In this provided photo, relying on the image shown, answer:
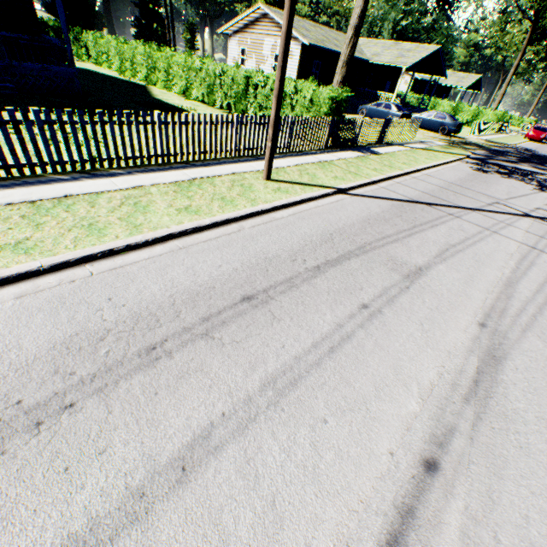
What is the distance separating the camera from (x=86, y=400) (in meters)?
2.52

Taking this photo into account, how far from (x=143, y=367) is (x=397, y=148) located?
54.3ft

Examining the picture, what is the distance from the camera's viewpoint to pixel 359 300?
4.26 meters

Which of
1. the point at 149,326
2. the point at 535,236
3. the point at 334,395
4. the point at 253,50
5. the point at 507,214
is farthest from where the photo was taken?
the point at 253,50

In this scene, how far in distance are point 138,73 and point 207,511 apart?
28.4m

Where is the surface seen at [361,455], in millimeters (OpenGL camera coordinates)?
(805, -1660, -2488)

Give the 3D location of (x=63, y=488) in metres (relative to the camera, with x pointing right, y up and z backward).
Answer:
(-1.54, -1.58, -2.01)

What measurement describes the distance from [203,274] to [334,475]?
2986 mm

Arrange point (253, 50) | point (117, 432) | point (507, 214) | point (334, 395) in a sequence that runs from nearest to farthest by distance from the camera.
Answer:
point (117, 432) < point (334, 395) < point (507, 214) < point (253, 50)

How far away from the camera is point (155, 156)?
7414 millimetres

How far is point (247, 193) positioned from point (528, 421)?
244 inches

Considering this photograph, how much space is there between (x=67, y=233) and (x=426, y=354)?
5.56 metres

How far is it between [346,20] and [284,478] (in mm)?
103030

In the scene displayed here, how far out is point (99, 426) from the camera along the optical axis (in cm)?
237

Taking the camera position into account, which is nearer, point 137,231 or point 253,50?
point 137,231

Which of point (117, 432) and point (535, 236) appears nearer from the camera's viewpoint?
point (117, 432)

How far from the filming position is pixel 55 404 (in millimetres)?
2451

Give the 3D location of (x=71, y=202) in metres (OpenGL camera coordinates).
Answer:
(-3.75, 1.31, -5.08)

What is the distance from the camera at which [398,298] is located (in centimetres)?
444

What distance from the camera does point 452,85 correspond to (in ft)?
161

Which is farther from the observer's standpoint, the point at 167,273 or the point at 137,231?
the point at 137,231

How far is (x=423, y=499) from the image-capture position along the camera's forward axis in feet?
7.51

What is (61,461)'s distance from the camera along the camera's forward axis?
2.14m
